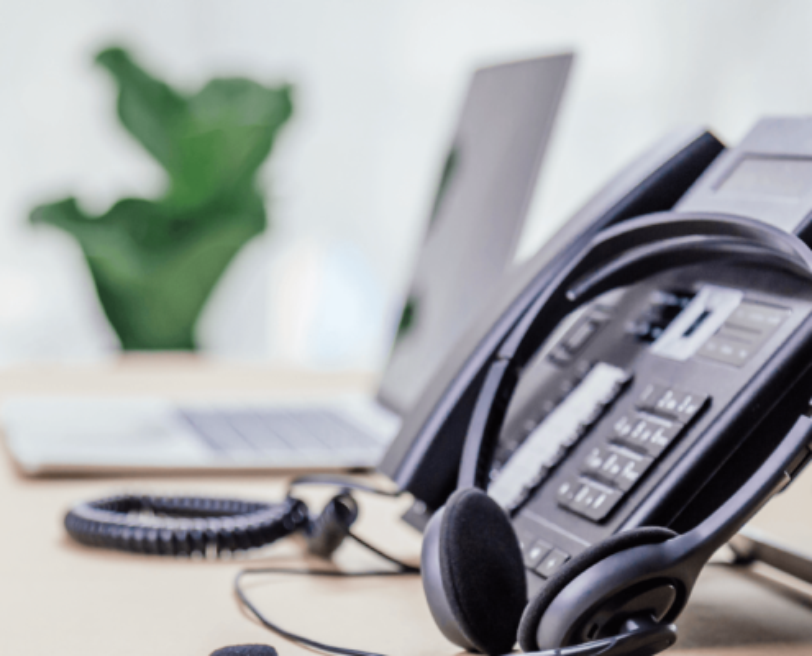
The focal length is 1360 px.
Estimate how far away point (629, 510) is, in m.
0.489
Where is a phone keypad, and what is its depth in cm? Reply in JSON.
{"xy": [629, 450], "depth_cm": 50.7}
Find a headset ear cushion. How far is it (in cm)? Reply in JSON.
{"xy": [578, 569], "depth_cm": 44.8}
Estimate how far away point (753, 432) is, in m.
0.484
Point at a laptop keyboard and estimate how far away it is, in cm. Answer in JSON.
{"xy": [279, 432], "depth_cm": 82.6}
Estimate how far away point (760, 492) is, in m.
0.442
